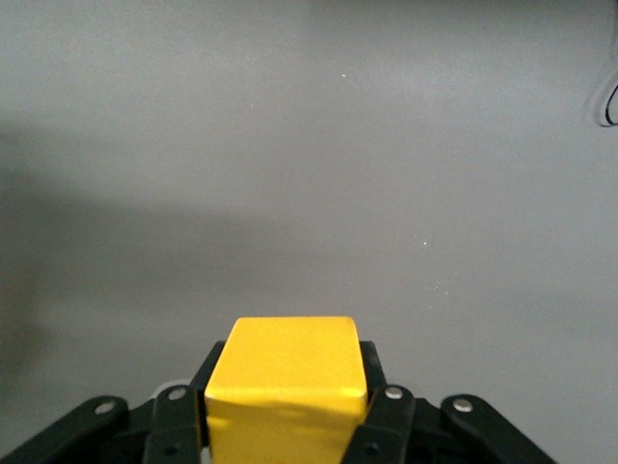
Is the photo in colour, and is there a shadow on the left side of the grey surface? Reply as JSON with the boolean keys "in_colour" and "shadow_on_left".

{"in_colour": true, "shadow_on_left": true}

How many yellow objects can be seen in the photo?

There is one yellow object.

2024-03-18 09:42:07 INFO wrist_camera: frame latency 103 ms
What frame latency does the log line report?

103 ms

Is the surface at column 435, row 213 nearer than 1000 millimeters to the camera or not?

Yes

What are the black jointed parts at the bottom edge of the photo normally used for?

Gripping and holding objects

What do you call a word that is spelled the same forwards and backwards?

A palindrome

